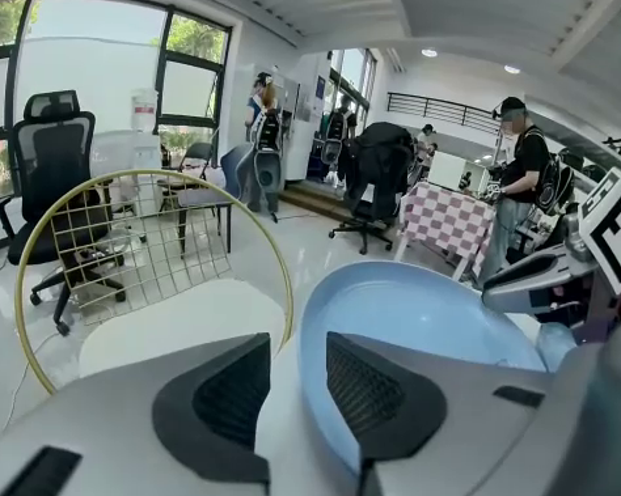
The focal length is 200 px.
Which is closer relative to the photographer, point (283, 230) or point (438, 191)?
point (438, 191)

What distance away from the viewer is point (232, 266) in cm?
126.9

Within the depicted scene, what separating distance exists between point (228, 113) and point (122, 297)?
2.433 meters

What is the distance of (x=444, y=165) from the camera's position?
4.160ft

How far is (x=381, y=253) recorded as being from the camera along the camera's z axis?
5.991ft

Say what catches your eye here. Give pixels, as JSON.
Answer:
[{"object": "plate", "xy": [426, 318]}]

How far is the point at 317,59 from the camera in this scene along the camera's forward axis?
273.5cm

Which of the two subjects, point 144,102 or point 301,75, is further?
point 301,75

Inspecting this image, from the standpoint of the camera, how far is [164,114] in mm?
1686

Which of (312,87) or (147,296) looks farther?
(312,87)

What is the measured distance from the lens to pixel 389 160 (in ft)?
4.481

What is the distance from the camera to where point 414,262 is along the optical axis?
70.14 inches

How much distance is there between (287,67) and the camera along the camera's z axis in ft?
7.844

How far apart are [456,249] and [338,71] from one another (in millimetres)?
4582

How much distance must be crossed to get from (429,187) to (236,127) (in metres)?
2.246

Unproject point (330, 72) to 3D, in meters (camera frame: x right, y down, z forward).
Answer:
(0.510, -3.797, 3.378)

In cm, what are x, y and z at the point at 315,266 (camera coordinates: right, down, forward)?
(3.5, 13.7, 146.7)

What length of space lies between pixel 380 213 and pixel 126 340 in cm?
173.9
